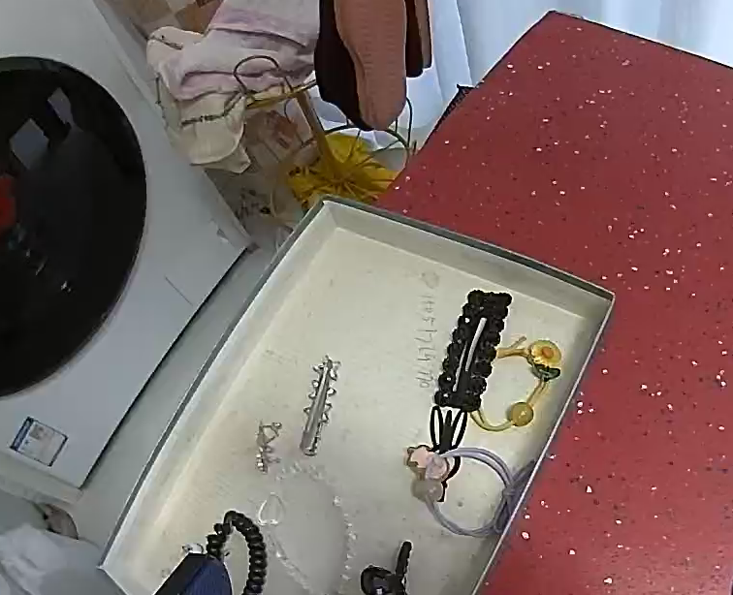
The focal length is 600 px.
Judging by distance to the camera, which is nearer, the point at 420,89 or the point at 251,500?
the point at 251,500

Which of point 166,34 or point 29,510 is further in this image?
point 29,510

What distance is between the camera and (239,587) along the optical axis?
1.040 ft

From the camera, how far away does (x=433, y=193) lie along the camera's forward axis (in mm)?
431

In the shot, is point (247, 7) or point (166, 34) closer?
point (247, 7)

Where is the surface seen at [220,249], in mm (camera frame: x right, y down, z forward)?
(-280, -96, 1124)

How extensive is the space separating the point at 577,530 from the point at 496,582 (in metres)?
0.05

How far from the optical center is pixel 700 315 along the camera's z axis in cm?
32.6

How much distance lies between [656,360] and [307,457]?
0.708 ft

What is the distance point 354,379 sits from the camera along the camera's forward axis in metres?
0.36

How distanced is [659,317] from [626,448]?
0.09 metres

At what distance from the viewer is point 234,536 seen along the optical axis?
0.34 m

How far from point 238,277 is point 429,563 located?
950mm

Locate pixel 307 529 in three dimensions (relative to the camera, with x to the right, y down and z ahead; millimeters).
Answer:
(-37, 130, 323)

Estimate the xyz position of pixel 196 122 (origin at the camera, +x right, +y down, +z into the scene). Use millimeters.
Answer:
(-215, -219, 701)

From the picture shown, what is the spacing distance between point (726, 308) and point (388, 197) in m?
0.25

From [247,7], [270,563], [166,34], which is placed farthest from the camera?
[166,34]

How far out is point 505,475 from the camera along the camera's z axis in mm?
307

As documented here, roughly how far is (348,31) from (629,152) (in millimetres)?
353

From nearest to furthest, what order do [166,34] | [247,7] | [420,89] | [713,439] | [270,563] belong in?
1. [713,439]
2. [270,563]
3. [247,7]
4. [166,34]
5. [420,89]

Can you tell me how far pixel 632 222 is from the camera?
374 mm

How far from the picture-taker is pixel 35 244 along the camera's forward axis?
2.534ft

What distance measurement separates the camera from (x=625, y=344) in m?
0.33
